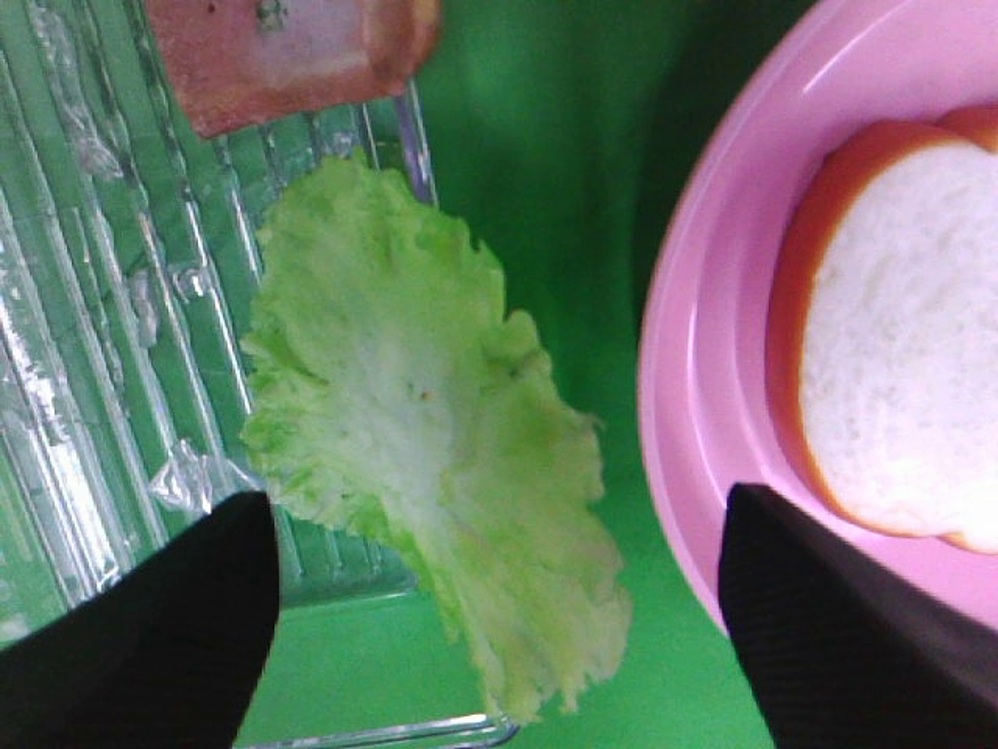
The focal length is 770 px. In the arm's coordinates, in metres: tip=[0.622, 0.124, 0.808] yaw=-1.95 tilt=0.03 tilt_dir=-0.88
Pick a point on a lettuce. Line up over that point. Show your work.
Lettuce: at (410, 425)
Going straight down, the gripper lands at: (493, 500)
Error right in the image ≈ -0.016 m
Error up in the image ≈ 0.002 m
Image right, in the arm's axes = (cos(yaw), sin(yaw)) = (cos(-1.95), sin(-1.95)) = (-0.370, -0.929)
Image up, in the arm's axes = (-sin(yaw), cos(yaw)) = (0.929, -0.370)
Move = error right × image right + error up × image up = -0.016 × (-0.370, -0.929) + 0.002 × (0.929, -0.370) = (0.008, 0.014) m
Target = tip + move = (0.622, 0.124) + (0.008, 0.014) = (0.630, 0.138) m
Distance to move = √(0.008² + 0.014²) = 0.016 m
Already lined up (within 0.02 m)? 0.016 < 0.02, so yes
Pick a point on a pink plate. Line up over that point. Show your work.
Pink plate: at (861, 61)
Going straight down, the gripper lands at: (493, 500)
Error right in the image ≈ 0.076 m
Error up in the image ≈ 0.073 m
Image right, in the arm's axes = (cos(yaw), sin(yaw)) = (cos(-1.95), sin(-1.95)) = (-0.370, -0.929)
Image up, in the arm's axes = (-sin(yaw), cos(yaw)) = (0.929, -0.370)
Move = error right × image right + error up × image up = 0.076 × (-0.370, -0.929) + 0.073 × (0.929, -0.370) = (0.040, -0.098) m
Target = tip + move = (0.622, 0.124) + (0.040, -0.098) = (0.662, 0.026) m
Distance to move = √(0.040² + (-0.098)²) = 0.106 m
Already lined up (within 0.02 m)? 0.106 ≥ 0.02, so no
